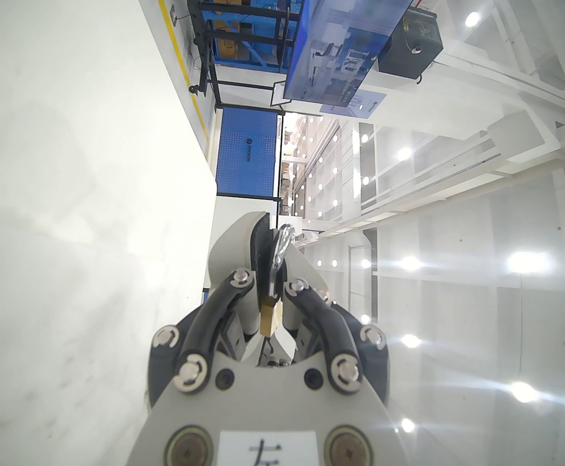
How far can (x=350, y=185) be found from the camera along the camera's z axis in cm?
738.0

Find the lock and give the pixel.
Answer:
[269,318]

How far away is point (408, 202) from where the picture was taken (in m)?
6.32

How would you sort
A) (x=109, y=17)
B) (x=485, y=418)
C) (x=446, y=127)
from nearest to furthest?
(x=109, y=17), (x=446, y=127), (x=485, y=418)

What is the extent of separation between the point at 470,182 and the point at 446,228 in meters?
1.46

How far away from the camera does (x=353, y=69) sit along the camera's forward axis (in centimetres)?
203.4

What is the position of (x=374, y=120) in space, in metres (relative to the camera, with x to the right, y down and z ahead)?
(1.720, -1.943, 3.535)

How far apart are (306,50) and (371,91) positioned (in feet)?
5.22

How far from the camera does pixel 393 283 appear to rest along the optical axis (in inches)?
278.35

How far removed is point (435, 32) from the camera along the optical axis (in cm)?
240.3

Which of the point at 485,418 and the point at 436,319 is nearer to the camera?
the point at 485,418

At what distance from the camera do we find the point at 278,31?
1.81m

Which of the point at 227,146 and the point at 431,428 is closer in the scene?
the point at 227,146

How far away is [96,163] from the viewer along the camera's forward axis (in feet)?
0.51

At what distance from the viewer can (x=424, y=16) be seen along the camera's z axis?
2425mm

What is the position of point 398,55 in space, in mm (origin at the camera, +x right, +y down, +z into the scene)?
(1597, -2293, 2539)

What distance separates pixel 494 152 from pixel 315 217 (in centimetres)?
542.4

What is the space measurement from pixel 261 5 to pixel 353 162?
19.222ft
